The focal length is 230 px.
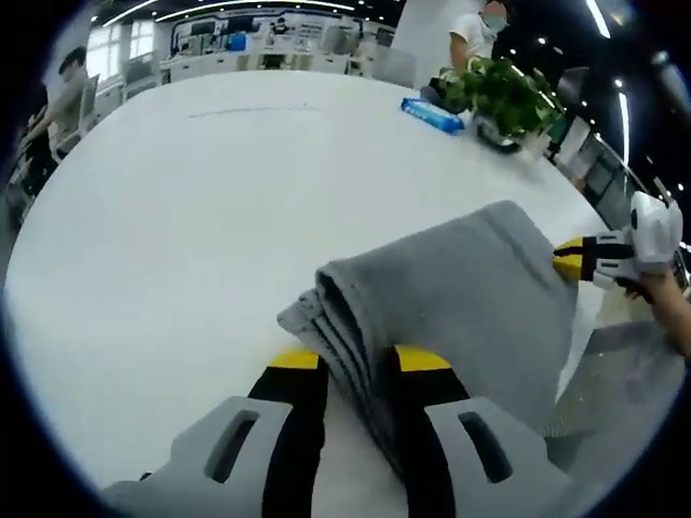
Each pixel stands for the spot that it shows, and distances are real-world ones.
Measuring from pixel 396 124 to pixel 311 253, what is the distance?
0.382 metres

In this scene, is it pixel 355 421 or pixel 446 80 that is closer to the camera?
pixel 355 421

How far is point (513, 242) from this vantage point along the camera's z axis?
21.6cm

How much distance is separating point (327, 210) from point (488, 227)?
0.171 meters

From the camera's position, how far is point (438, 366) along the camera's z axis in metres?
0.082

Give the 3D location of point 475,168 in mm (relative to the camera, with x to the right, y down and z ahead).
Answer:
(231, -159, 375)

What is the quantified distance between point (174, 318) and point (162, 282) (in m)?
0.033

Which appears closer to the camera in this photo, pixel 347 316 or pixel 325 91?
pixel 347 316

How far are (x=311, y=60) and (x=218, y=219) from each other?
2.648 metres

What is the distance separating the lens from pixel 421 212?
0.236m

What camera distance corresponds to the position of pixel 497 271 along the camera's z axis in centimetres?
17.6

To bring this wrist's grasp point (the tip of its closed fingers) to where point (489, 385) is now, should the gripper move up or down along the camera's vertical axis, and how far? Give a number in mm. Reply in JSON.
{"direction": "down", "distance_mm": 34}

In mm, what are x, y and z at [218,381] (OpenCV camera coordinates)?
(-78, 74, 99)

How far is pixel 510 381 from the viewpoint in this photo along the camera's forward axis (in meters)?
0.110

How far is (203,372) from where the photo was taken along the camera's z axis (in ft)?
0.325

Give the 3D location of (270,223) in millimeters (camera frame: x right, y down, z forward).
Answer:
(-70, -23, 180)

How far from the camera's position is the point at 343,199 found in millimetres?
220

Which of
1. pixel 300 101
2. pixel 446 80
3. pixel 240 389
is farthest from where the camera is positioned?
pixel 446 80

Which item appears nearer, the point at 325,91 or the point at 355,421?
the point at 355,421

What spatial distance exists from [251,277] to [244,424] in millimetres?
109

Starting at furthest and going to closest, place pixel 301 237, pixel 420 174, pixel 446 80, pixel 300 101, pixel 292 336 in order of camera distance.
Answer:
pixel 446 80 > pixel 300 101 > pixel 420 174 > pixel 301 237 > pixel 292 336

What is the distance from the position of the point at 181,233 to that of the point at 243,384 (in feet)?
0.431

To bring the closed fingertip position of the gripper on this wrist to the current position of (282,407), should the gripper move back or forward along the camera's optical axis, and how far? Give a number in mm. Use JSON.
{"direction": "back", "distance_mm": 64}

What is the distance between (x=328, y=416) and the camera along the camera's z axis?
10.3 cm

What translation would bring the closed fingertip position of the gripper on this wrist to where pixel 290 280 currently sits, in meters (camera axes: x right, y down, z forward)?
(-0.041, -0.031, 0.029)

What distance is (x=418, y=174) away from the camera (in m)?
0.291

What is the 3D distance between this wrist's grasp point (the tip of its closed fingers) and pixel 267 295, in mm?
62
